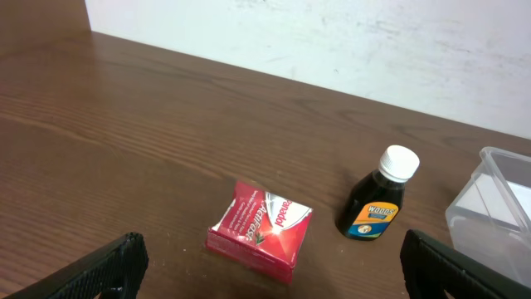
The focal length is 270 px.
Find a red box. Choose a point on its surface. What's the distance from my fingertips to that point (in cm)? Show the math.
Where the fingertips would meet: pixel (264, 245), depth ~ 9.5 cm
Red box: pixel (261, 228), depth ~ 24.7 cm
Ahead = object depth - fingertip depth = 24.7 - 9.5 = 15.2 cm
Right of the fingertips ~ -0.4 cm
Down from the fingertips ~ 3.8 cm
Straight-line distance = sqrt(ahead**2 + right**2 + down**2) = sqrt(15.2**2 + (-0.4)**2 + 3.8**2) = 15.7 cm
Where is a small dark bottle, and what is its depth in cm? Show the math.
Location: (377, 199)
Edges: (360, 180), (400, 208)
Size in the image = sqrt((400 - 360)**2 + (208 - 180)**2) = 49 px
Physical size ~ 4.6 cm
Depth = focal length * physical size / size in the image = 270 * 4.6 / 49 = 25.3 cm
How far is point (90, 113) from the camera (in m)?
0.400
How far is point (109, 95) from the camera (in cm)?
44.6
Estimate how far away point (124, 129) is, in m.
0.382
